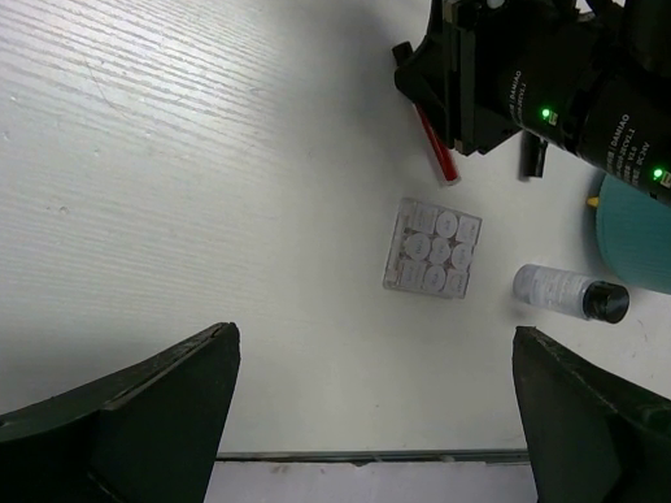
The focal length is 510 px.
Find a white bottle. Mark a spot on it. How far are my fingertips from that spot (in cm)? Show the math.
Where the fingertips would meet: at (373, 336), depth ≈ 14.9 cm
White bottle: at (575, 294), depth ≈ 38.7 cm
Forward = object depth − fingertip depth = 38.7 − 14.9 = 23.8 cm
Right of the fingertips ≈ 14.6 cm
Down from the fingertips ≈ -0.5 cm
Straight-line distance = √(forward² + right² + down²) = √(23.8² + 14.6² + (-0.5)²) = 27.9 cm
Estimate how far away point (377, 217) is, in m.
0.359
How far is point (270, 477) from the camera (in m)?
0.344
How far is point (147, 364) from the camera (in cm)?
10.7
